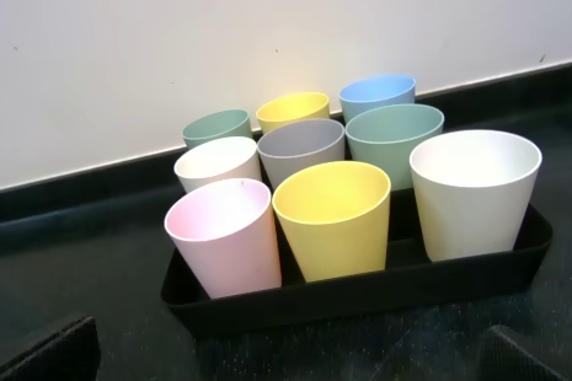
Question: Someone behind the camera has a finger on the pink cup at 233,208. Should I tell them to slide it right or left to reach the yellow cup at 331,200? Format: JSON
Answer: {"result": "right"}

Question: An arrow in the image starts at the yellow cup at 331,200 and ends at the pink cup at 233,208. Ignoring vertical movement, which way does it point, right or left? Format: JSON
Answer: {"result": "left"}

